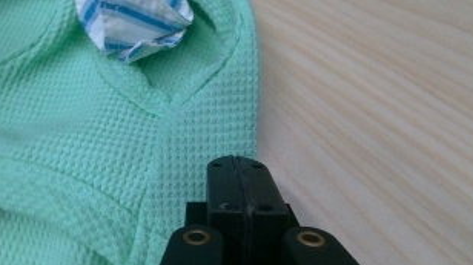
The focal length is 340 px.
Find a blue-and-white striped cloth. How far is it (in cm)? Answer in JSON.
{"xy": [134, 11], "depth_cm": 11.6}
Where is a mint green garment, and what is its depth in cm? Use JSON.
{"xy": [63, 137], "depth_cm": 10.0}
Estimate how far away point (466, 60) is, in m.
0.140
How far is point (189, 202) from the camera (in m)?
0.086
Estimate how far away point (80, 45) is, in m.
0.130
